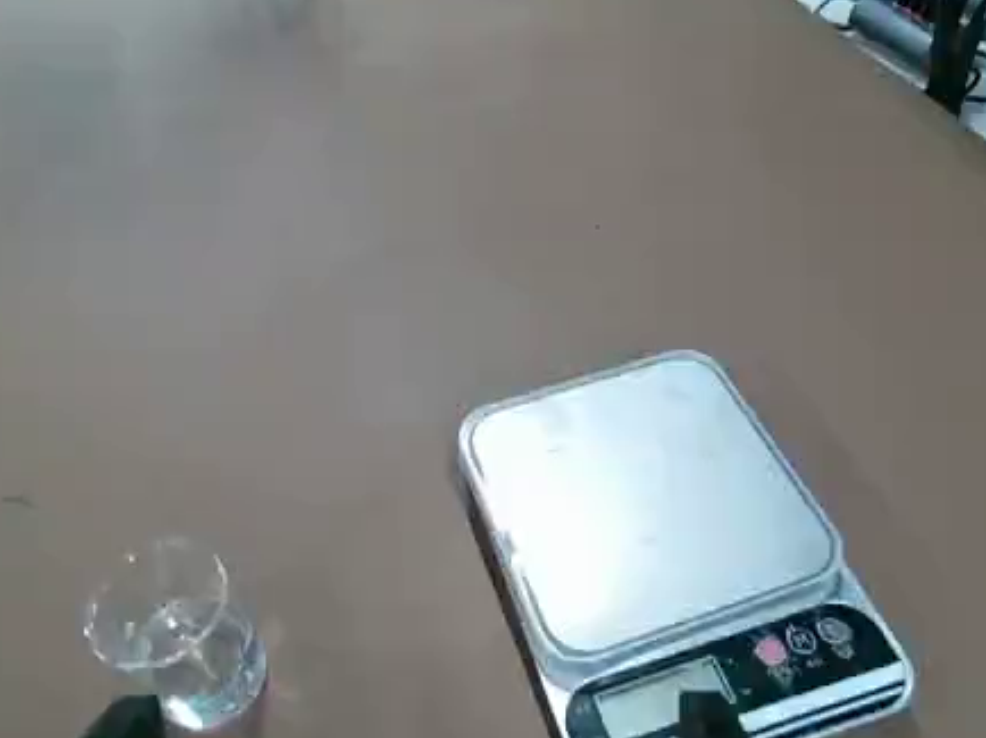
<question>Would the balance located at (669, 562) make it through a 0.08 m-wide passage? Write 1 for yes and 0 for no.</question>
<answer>0</answer>
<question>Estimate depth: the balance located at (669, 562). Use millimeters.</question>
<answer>384 mm or so.</answer>
